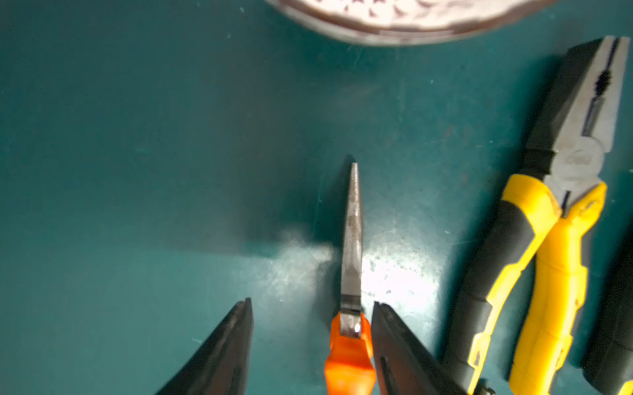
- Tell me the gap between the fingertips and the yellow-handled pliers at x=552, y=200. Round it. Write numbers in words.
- eleven centimetres
